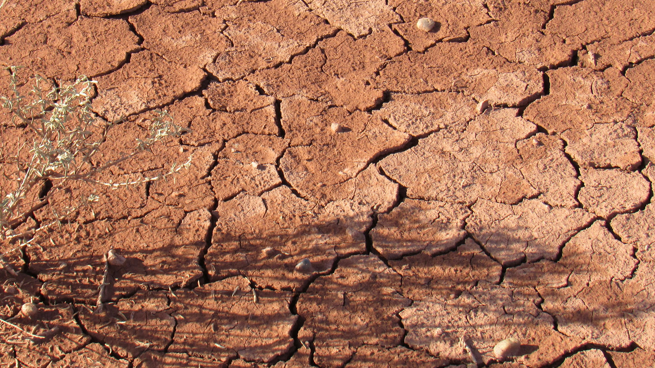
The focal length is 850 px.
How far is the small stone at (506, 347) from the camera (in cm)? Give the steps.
Edge pixels: (492, 353), (520, 343)
True span ≈ 8.7 cm
Apparent span = √((520 - 492)² + (353 - 343)²) = 30 px
Distance = focal length × true span / apparent span = 850 × 8.7 / 30 = 246.5 cm
